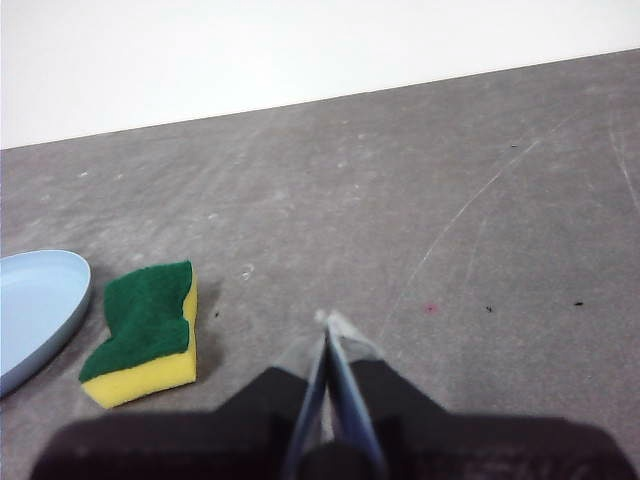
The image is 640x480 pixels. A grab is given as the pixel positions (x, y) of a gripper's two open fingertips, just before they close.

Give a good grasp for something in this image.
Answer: [[95, 340], [214, 306]]

